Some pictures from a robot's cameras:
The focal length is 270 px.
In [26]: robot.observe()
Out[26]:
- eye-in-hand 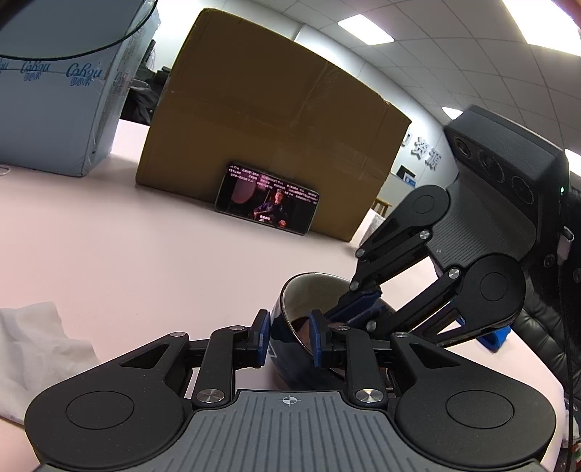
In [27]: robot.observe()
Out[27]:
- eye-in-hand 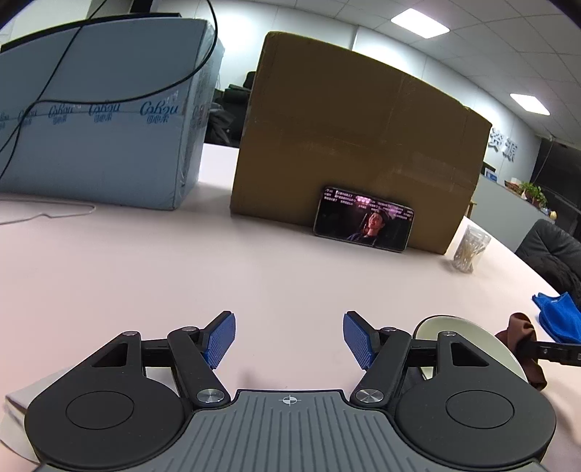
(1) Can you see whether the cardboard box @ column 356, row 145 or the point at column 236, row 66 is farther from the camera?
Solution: point at column 236, row 66
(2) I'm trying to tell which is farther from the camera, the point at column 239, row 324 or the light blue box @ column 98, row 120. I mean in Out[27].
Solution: light blue box @ column 98, row 120
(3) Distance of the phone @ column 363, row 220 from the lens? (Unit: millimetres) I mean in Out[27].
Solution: 443
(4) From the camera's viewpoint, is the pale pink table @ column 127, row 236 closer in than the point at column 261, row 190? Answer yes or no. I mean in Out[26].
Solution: yes
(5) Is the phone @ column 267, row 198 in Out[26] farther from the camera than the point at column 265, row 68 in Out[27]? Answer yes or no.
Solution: yes
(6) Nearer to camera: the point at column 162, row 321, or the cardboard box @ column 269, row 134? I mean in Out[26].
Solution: point at column 162, row 321
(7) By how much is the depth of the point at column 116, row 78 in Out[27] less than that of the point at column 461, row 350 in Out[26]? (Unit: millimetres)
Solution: 81
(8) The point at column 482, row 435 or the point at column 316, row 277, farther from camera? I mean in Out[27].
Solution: point at column 316, row 277
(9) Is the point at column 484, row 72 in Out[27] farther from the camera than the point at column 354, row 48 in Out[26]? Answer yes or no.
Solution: no
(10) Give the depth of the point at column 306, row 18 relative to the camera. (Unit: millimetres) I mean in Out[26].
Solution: 3015
